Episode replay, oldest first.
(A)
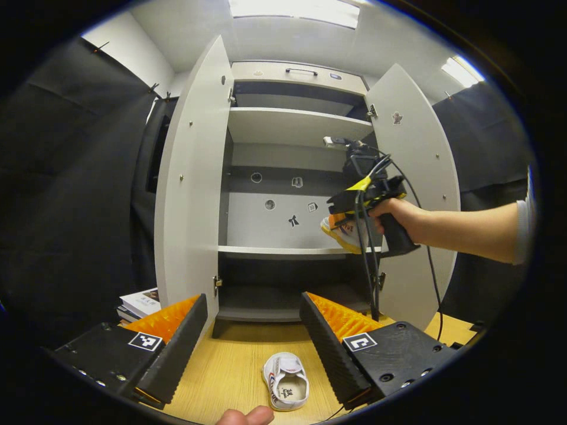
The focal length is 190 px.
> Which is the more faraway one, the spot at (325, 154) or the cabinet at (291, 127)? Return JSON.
{"estimate": "spot at (325, 154)"}
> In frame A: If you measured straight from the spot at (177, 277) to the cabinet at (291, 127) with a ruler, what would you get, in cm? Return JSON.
{"estimate_cm": 57.7}
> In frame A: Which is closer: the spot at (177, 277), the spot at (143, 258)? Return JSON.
{"estimate": "spot at (177, 277)"}
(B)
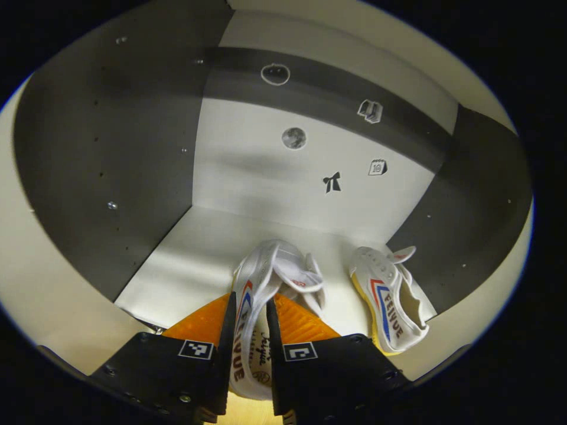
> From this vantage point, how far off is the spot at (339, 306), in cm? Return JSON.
{"estimate_cm": 21.3}
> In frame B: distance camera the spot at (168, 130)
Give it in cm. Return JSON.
{"estimate_cm": 18.3}
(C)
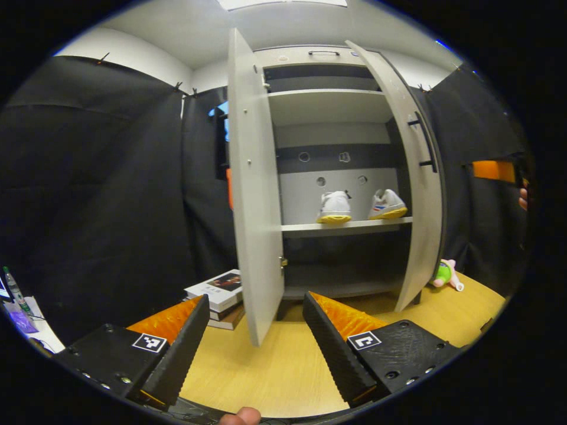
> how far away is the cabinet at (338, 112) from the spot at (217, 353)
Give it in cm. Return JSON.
{"estimate_cm": 98.3}
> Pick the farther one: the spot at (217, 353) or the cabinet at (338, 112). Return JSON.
{"estimate": "cabinet at (338, 112)"}
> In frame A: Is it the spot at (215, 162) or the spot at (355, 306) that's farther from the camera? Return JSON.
{"estimate": "spot at (355, 306)"}
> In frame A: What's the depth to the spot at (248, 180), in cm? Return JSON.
{"estimate_cm": 68.6}
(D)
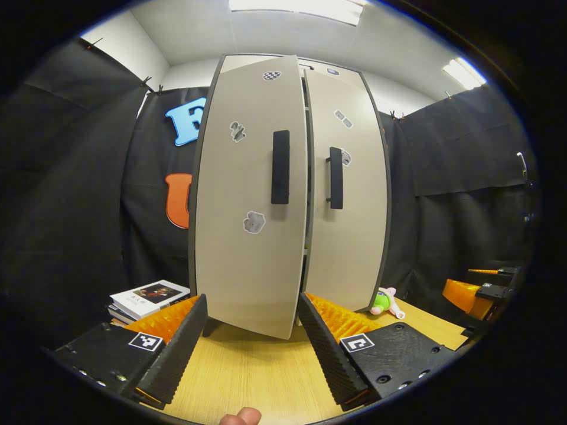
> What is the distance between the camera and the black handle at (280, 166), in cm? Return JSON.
{"estimate_cm": 32.3}
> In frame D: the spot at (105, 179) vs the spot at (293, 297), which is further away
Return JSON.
{"estimate": "spot at (105, 179)"}
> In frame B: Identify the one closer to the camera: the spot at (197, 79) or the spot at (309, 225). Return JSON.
{"estimate": "spot at (197, 79)"}
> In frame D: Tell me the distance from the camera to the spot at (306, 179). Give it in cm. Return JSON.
{"estimate_cm": 32.3}
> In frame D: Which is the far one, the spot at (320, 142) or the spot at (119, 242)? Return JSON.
{"estimate": "spot at (119, 242)"}
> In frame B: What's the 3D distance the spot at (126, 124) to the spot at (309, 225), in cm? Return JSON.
{"estimate_cm": 39.2}
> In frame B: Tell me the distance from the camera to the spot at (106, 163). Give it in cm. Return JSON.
{"estimate_cm": 9.1}
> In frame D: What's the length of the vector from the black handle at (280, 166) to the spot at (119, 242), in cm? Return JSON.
{"estimate_cm": 93.2}
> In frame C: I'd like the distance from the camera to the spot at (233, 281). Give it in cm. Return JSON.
{"estimate_cm": 64.7}
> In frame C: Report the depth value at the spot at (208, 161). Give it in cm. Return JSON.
{"estimate_cm": 91.2}
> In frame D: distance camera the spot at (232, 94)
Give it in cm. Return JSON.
{"estimate_cm": 38.2}
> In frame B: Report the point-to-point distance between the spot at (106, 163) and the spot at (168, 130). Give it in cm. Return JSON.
{"estimate_cm": 11.9}
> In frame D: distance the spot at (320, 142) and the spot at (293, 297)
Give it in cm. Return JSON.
{"estimate_cm": 33.7}
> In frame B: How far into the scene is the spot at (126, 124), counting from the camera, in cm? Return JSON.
{"estimate_cm": 9.9}
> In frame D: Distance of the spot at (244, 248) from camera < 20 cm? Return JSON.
{"estimate": false}
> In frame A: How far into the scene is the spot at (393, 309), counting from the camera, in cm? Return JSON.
{"estimate_cm": 36.0}
